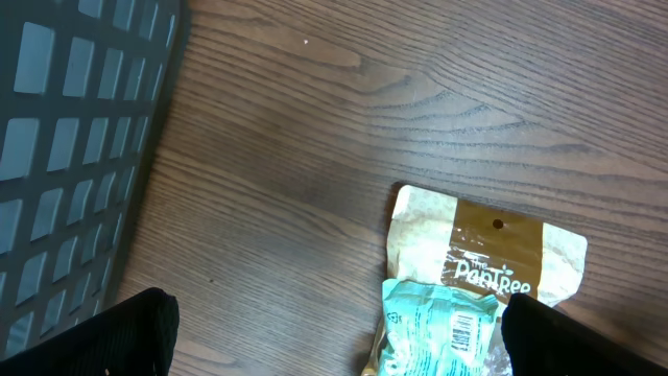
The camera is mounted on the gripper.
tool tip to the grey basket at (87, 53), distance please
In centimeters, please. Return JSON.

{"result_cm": 15.4}

